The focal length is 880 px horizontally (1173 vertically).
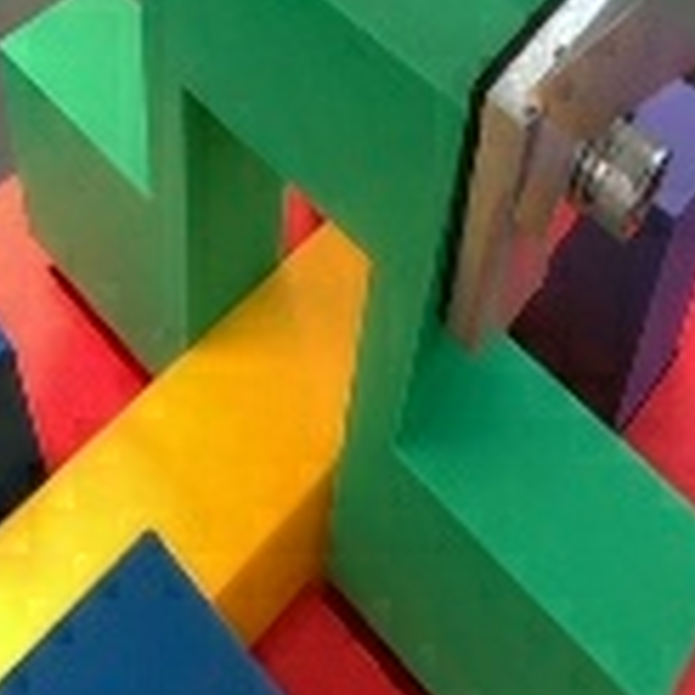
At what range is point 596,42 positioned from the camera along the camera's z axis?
0.097 meters

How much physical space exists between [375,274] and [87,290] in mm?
102

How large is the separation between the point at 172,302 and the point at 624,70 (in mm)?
102

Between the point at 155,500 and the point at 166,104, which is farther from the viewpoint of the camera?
the point at 155,500

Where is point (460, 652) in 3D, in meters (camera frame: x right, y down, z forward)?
(0.019, 0.040, 0.155)

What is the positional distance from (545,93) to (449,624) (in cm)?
7.8

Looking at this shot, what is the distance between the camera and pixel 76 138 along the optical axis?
173 mm

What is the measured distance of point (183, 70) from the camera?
0.138 meters

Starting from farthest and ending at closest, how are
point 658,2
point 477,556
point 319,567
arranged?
1. point 319,567
2. point 477,556
3. point 658,2

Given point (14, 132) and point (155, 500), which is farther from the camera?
point (14, 132)

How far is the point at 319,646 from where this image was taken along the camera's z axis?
0.186 metres

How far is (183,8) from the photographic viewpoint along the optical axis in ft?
0.430

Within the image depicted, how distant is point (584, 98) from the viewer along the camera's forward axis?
100mm

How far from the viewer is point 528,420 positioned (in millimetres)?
149

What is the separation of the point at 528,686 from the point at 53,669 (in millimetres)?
74

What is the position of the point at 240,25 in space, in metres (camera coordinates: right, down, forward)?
(-0.015, -0.034, 0.123)

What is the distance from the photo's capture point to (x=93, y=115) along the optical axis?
0.172 metres

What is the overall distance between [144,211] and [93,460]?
0.038 m

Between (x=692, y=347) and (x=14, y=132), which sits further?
(x=692, y=347)

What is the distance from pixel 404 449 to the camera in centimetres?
14.3

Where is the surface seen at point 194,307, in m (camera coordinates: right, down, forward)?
(-0.031, -0.006, 0.174)

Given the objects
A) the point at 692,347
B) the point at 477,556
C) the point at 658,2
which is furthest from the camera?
the point at 692,347

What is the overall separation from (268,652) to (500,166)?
4.28 inches
